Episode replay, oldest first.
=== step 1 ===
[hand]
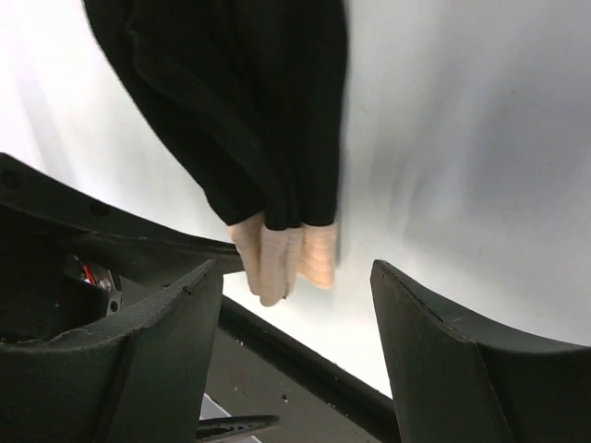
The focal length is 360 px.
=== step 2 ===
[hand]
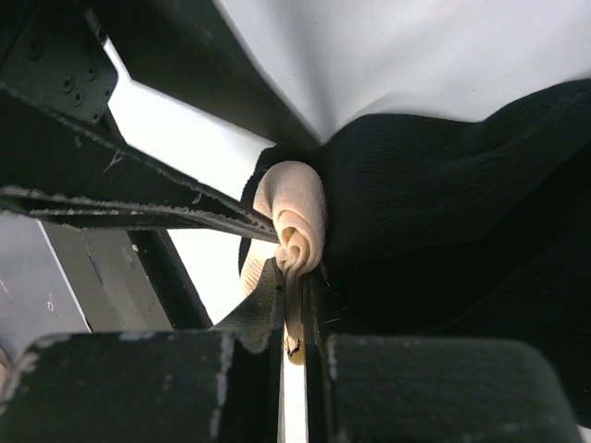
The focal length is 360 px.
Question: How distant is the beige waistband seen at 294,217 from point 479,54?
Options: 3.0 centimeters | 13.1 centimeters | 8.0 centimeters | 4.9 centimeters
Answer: 8.0 centimeters

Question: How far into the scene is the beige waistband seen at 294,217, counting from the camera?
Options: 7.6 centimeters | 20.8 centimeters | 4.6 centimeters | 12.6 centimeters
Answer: 12.6 centimeters

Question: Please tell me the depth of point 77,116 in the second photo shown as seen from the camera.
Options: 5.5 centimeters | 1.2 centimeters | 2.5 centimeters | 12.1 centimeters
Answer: 12.1 centimeters

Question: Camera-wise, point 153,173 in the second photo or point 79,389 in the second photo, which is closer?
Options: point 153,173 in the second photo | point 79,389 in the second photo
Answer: point 79,389 in the second photo

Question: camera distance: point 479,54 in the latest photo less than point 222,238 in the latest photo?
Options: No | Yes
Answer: Yes

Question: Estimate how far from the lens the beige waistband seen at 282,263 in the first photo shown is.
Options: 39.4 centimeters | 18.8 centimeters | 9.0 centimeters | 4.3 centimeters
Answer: 18.8 centimeters

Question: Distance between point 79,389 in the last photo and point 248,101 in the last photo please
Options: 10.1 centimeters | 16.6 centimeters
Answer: 10.1 centimeters

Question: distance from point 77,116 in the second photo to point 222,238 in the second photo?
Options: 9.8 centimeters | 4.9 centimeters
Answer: 9.8 centimeters

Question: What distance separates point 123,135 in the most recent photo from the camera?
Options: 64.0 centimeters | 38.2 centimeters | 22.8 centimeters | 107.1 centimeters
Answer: 22.8 centimeters

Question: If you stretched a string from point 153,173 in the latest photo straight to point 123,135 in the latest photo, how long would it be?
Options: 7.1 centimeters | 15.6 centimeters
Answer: 15.6 centimeters

